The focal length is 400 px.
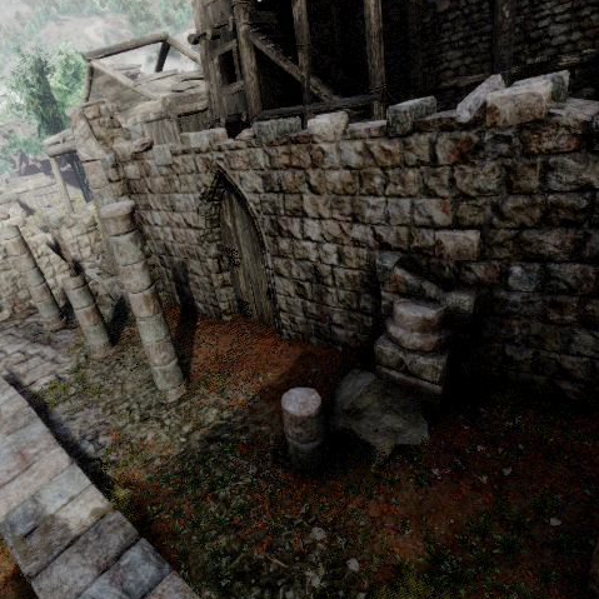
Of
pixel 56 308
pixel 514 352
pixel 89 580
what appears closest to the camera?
pixel 89 580

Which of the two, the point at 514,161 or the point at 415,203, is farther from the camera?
the point at 415,203

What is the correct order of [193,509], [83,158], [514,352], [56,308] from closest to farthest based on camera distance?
[193,509] < [514,352] < [83,158] < [56,308]

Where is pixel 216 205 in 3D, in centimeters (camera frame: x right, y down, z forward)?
(-189, -209, 890)

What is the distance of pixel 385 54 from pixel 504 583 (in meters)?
14.0

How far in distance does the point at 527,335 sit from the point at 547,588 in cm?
295

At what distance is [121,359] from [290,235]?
17.8ft

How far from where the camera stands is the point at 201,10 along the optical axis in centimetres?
1417

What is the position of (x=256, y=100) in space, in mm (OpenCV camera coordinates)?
(-1557, -6915, 14143)

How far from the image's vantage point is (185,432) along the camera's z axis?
270 inches

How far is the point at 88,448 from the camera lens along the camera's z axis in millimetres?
6899

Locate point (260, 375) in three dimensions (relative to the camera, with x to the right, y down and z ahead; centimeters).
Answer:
(-80, 152, 781)

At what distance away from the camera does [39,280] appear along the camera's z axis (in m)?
11.5

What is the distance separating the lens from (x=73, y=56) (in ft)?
92.8

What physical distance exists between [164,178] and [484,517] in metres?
8.76

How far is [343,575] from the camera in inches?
171

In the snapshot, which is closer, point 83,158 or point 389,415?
point 389,415

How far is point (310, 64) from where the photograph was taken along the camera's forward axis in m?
12.6

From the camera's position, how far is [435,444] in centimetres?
564

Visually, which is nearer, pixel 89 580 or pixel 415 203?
pixel 89 580

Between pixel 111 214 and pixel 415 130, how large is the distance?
183 inches

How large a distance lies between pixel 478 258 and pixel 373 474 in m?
3.21

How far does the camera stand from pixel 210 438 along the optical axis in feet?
21.7
